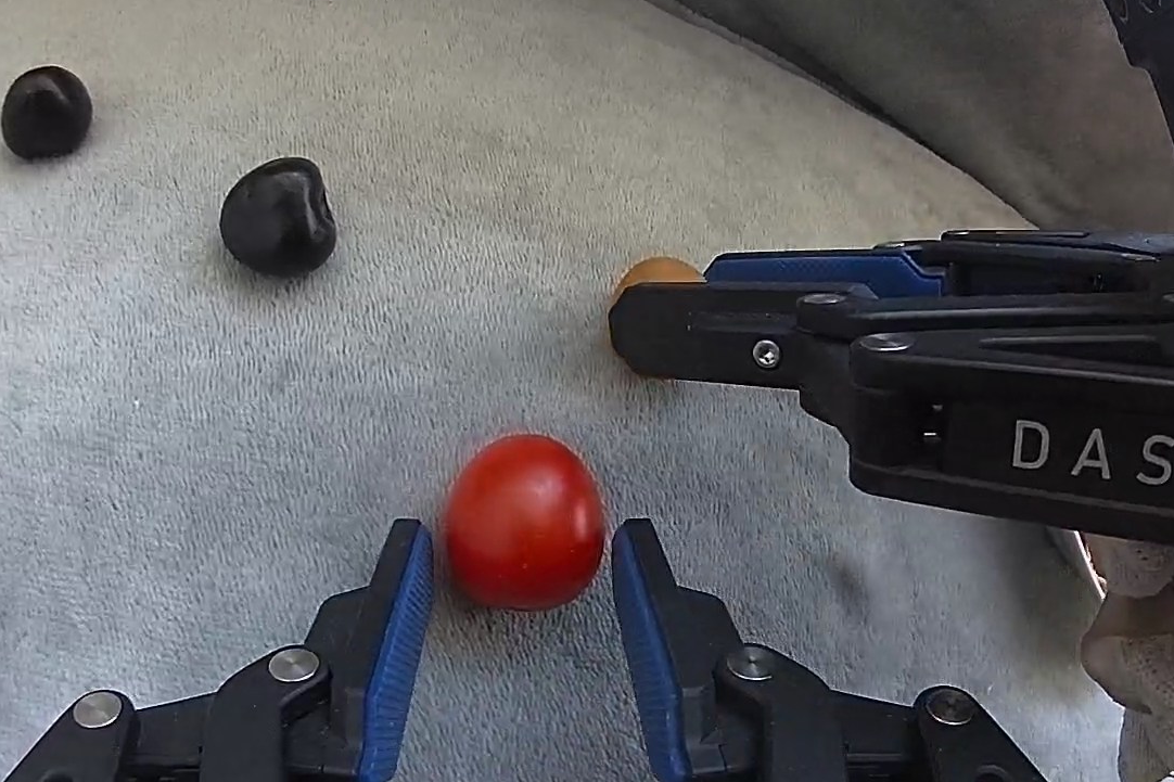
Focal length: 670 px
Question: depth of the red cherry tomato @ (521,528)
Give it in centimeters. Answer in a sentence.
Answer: Along the camera's viewing axis, the red cherry tomato @ (521,528) is 10.3 centimeters out.

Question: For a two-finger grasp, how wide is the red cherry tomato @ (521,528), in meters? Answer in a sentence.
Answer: Side to side, the width of the red cherry tomato @ (521,528) is about 0.027 meters.

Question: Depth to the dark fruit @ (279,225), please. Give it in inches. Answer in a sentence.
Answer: From where the picture was taken, the dark fruit @ (279,225) is about 5.4 inches away.

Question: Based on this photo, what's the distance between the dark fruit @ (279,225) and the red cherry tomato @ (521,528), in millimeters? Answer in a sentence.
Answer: The direct distance between the dark fruit @ (279,225) and the red cherry tomato @ (521,528) works out to 85 millimeters.

